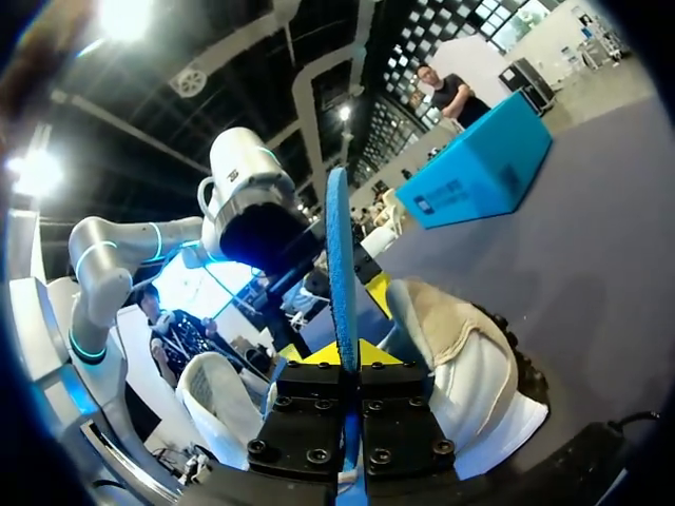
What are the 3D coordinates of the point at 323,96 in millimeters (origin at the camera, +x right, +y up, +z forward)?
(-859, 4812, 5241)

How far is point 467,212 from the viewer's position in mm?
394

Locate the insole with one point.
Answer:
(340,253)

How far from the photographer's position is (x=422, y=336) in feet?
0.272

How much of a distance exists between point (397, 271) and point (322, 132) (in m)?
7.381

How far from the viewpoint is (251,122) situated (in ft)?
14.844

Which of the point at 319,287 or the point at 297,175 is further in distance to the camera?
the point at 297,175

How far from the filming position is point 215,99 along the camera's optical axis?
10.602ft

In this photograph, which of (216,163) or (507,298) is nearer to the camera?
(507,298)

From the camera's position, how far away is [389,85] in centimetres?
546.3

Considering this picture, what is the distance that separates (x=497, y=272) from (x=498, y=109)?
1.028 feet

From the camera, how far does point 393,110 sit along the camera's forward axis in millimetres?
6060

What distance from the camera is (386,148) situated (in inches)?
273.91

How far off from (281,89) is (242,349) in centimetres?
587.8

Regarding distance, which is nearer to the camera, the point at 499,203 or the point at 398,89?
the point at 499,203

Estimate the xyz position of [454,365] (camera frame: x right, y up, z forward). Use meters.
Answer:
(0.039, -0.040, 0.071)

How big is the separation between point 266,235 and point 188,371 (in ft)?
0.435

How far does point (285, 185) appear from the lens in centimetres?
25.1
